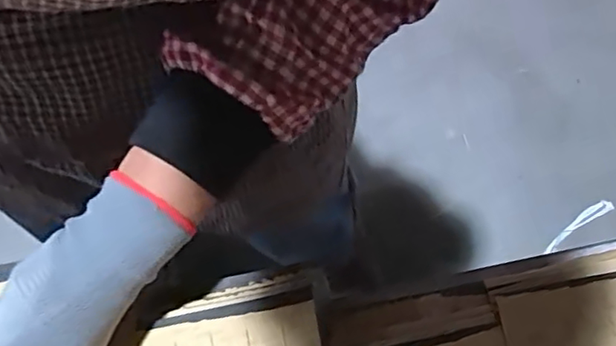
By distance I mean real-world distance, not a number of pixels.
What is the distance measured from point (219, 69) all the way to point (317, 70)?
5.0 cm

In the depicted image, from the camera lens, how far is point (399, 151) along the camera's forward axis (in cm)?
128.7

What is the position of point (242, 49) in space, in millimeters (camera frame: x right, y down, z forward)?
(-29, -62, 312)

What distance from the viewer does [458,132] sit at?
4.276 feet

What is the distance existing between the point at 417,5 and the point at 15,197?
45.6cm

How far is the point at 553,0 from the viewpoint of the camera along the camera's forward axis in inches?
77.52

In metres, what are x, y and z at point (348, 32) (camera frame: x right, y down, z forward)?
(0.025, -0.075, 0.317)

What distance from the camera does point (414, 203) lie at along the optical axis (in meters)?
1.239

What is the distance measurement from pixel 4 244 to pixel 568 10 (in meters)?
1.879

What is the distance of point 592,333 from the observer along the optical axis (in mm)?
282

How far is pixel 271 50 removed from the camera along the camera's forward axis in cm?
30.6

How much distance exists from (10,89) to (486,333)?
309 millimetres

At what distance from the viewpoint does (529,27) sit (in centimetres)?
196.7

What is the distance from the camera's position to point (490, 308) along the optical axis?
32.4cm

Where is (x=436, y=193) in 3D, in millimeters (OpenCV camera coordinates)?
(294, 46, 1249)

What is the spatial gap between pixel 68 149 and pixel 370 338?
24.3 centimetres

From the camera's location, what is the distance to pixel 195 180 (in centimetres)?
30.6
